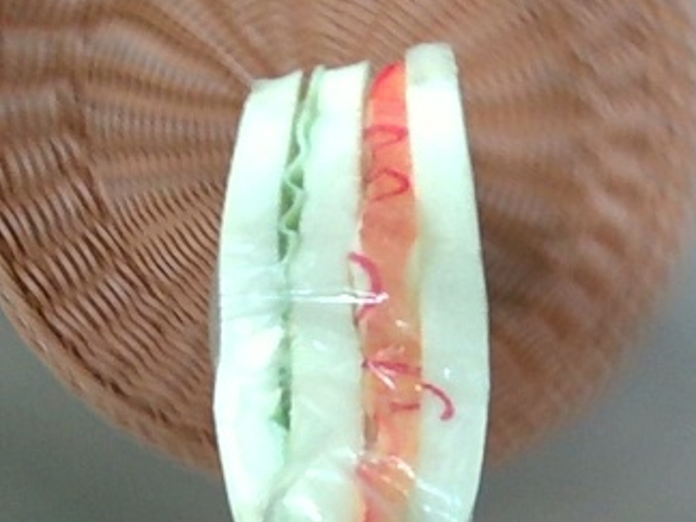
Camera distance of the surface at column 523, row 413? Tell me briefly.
The depth is 0.319 m.
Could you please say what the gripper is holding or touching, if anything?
The gripper's fingers aren't visible, so I can't tell whether it is holding or touching anything.
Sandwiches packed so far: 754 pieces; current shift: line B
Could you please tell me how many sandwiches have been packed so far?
So far, 754 pieces have been packed.
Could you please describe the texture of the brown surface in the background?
It has a woven wicker texture, with strands fanning outward in a radiating pattern.
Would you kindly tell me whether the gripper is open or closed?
Can't tell, no jaws visible
